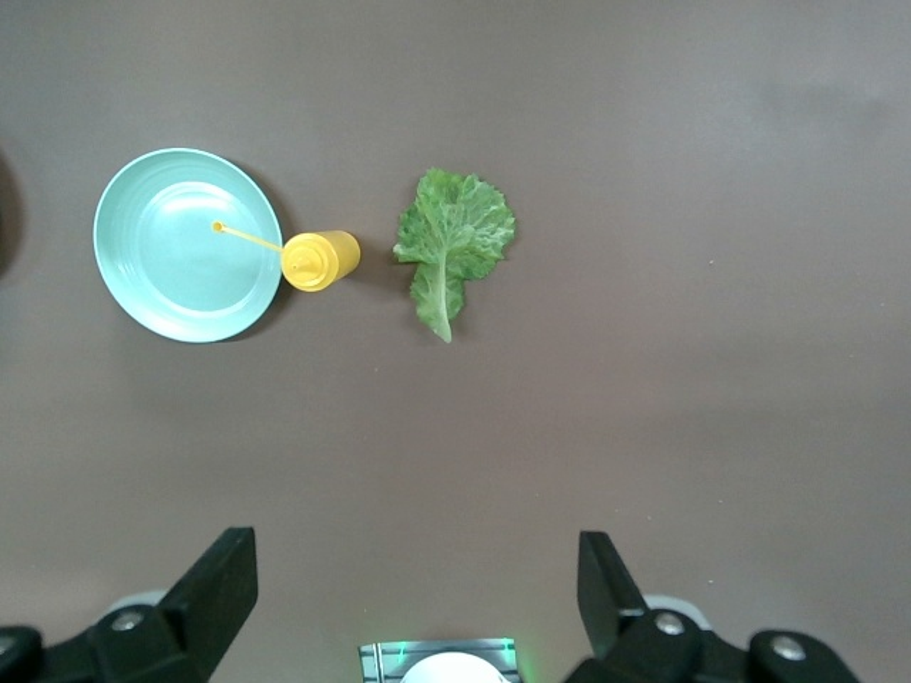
Estimate the camera-relative 3D coordinates of the green lettuce leaf. Units: millimetres. Axes: x right, y down, z forward.
Answer:
(-6, -100, 567)
What is the position of the yellow squeeze bottle in millimetres, measured from the camera along the axes x right, y down, z forward?
Answer:
(-113, -67, 443)
